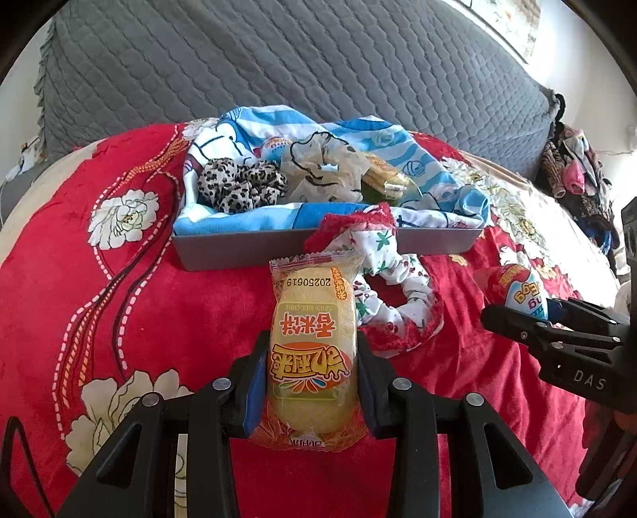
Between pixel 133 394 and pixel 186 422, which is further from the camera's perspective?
pixel 133 394

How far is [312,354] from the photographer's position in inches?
3.78

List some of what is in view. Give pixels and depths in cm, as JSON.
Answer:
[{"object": "yellow plastic-wrapped rice cake packet", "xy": [313, 359], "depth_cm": 9.5}, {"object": "red floral blanket", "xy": [120, 319], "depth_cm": 14.0}, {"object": "grey rectangular tray", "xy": [247, 243], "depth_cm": 17.7}]

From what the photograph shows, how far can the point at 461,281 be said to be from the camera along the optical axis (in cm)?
21.4

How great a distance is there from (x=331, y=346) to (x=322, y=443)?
4.3 centimetres

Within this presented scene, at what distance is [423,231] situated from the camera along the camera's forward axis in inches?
7.99

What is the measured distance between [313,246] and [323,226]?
0.01 meters

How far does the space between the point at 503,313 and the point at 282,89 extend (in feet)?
1.95

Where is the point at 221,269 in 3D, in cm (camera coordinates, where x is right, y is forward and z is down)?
(-7.6, 19.0, -0.3)

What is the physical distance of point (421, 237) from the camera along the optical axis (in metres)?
0.21

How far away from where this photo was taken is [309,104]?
0.49 m

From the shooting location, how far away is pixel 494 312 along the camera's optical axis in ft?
0.43

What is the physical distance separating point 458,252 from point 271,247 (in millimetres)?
205

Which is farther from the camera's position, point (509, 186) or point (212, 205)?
point (509, 186)

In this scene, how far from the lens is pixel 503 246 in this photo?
25.2cm

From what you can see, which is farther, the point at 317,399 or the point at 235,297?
the point at 235,297

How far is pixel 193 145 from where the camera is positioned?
0.20 meters

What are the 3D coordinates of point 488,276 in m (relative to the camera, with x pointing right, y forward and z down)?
(0.127, 0.148, 0.002)
